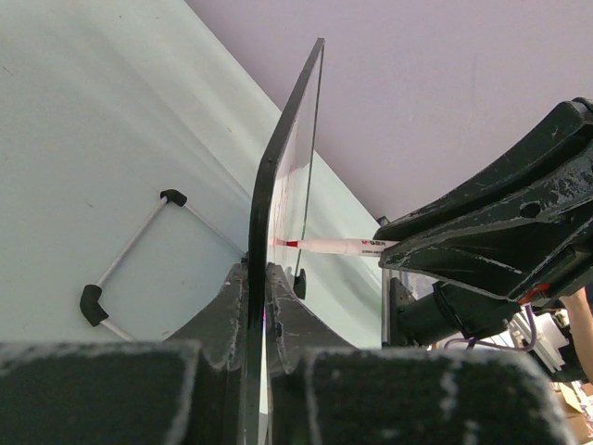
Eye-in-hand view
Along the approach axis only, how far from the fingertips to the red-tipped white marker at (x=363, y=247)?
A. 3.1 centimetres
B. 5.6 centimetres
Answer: B
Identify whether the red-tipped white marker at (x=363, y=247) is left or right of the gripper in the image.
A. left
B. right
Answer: B
